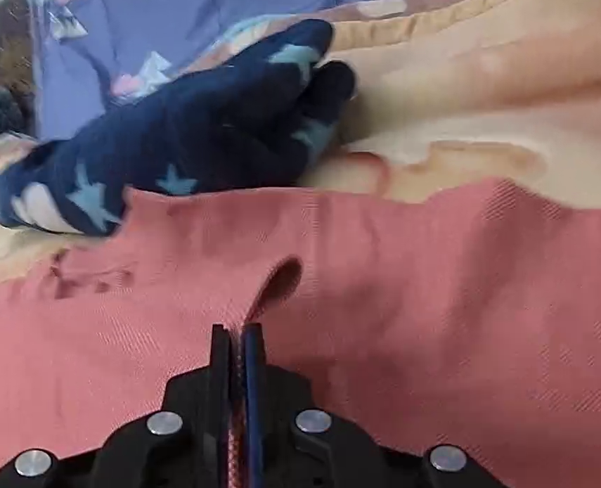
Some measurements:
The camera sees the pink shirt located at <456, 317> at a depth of 156 mm.
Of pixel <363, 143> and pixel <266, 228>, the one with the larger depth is pixel <363, 143>.
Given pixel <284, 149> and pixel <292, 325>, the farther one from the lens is pixel <284, 149>.
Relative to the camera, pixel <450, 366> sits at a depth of 146 mm.
